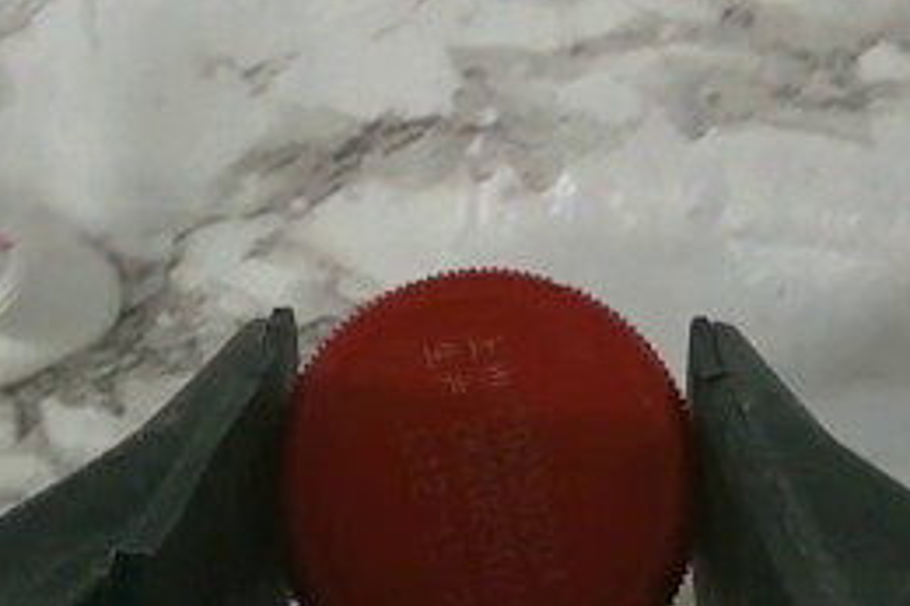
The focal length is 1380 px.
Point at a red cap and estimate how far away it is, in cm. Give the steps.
Pixel: (488, 474)
Edges: (285, 490), (691, 490)
Span in pixels = 691 - 285 = 406 px
Physical span ~ 3.6 cm
Depth = focal length * physical span / span in pixels = 1380 * 3.6 / 406 = 12.2 cm
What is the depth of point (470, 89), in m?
0.374
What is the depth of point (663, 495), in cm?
12.0
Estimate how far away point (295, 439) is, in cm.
12.4
